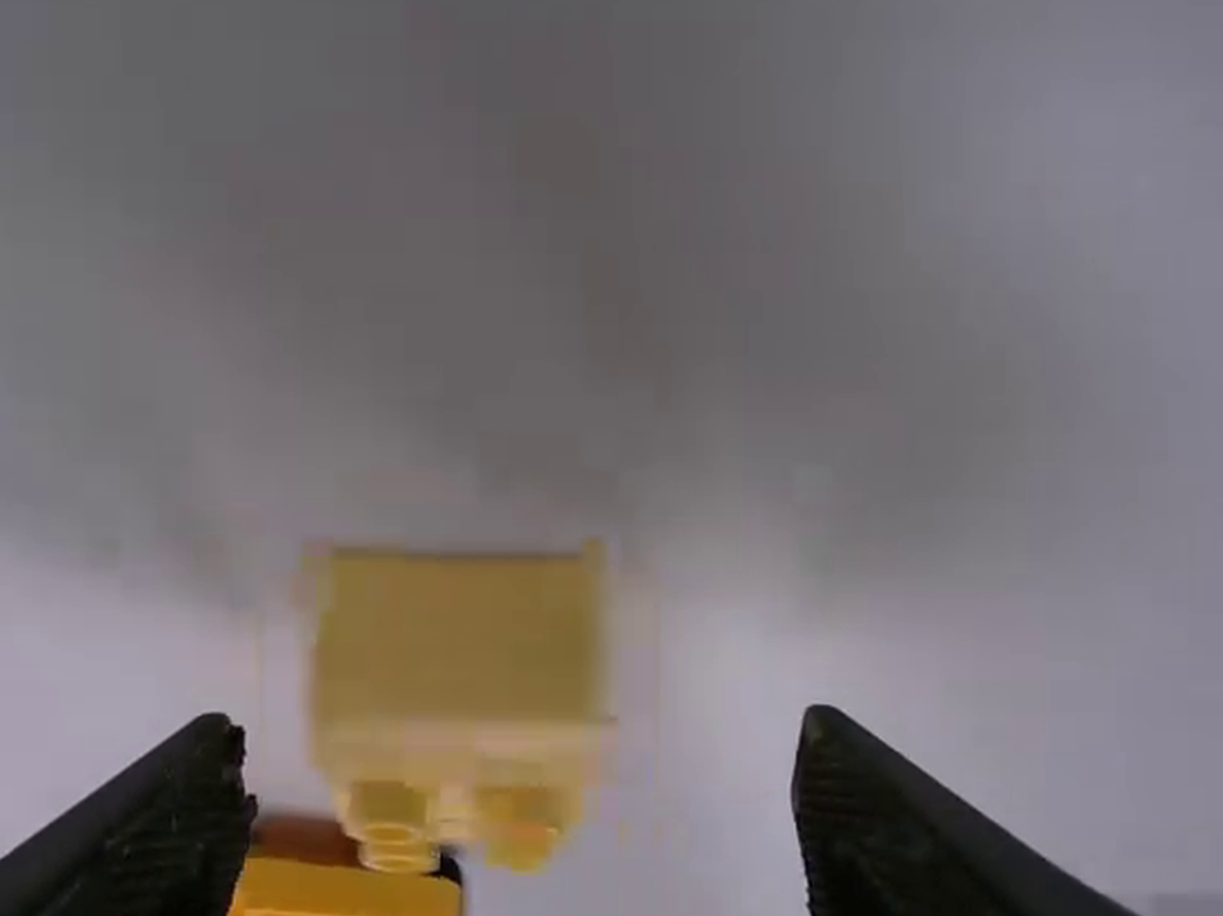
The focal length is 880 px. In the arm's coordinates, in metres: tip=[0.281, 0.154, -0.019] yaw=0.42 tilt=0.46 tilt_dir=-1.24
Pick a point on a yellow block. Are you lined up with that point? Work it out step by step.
Yellow block: pixel (454, 645)
Where the gripper would land: (520, 757)
Offset right in the picture ≈ -0.007 m
Offset up in the picture ≈ 0.009 m
Picture right, in the arm's axes = (cos(yaw), sin(yaw)) = (cos(0.42), sin(0.42)) = (0.913, 0.408)
Picture up, in the arm's axes = (-sin(yaw), cos(yaw)) = (-0.408, 0.913)
Move = offset right × picture right + offset up × picture up = -0.007 × (0.913, 0.408) + 0.009 × (-0.408, 0.913) = (-0.010, 0.005) m
Goal = tip + move = (0.281, 0.154) + (-0.010, 0.005) = (0.271, 0.159) m
Distance to move = √((-0.010)² + 0.005²) = 0.011 m
Lined up (within 0.02 m)? 0.011 < 0.02, so yes
